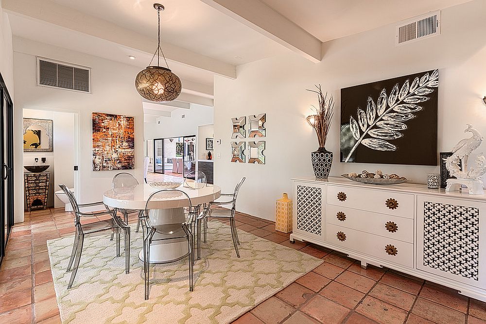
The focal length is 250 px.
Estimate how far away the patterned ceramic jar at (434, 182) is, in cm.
245.5
